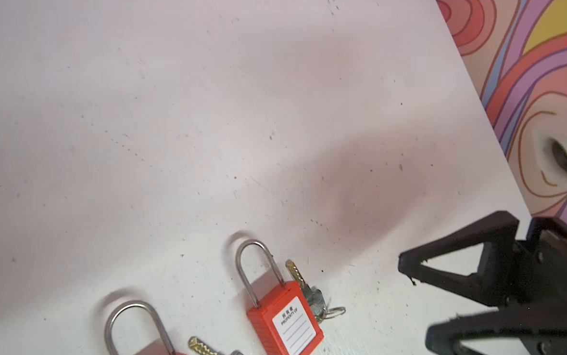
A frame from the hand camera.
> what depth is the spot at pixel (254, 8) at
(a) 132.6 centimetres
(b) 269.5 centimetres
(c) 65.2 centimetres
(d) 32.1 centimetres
d
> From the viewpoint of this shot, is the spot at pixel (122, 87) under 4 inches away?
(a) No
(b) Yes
a
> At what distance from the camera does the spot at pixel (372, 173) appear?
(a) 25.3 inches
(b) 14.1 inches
b
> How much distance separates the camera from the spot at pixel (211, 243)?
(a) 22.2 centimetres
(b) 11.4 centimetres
a
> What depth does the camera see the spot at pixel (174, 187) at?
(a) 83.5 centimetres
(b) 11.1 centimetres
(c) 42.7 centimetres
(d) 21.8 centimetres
d
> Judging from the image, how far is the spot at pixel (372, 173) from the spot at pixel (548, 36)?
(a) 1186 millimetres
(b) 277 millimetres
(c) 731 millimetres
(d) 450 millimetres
d
